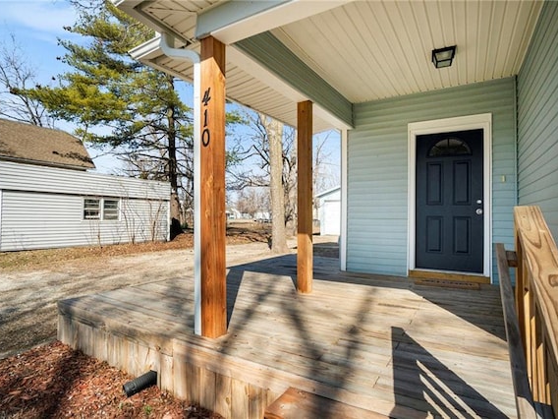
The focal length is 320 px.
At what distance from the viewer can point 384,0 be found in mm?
2338

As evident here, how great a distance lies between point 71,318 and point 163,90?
10.4 meters

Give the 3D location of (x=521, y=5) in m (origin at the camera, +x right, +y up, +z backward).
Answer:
(1.78, 1.50, -2.35)

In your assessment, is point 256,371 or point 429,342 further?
point 429,342

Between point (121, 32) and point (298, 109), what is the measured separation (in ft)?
34.6

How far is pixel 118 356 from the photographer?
269 centimetres

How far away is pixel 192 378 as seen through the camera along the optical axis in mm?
2130

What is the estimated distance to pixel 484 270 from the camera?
12.6 feet

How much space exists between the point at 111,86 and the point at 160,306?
11.2 metres

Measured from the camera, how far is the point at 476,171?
3.97m

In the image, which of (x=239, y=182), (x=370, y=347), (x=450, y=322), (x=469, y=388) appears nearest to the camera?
(x=469, y=388)

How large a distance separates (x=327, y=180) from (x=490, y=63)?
75.3ft

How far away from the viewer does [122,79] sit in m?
11.6

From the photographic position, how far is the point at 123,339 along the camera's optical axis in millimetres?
2631

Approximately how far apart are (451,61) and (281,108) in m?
2.11

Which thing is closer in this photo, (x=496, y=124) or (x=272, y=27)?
(x=272, y=27)

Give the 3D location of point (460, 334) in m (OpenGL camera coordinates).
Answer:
(1.32, -0.91, -2.33)

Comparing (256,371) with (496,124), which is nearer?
(256,371)

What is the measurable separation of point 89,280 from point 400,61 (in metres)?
6.30

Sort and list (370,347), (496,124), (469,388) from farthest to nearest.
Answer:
(496,124) → (370,347) → (469,388)

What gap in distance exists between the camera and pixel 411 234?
4.30 m

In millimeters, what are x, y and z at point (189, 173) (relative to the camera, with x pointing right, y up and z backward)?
(-3893, 1552, -14101)

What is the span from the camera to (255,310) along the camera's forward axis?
294 centimetres
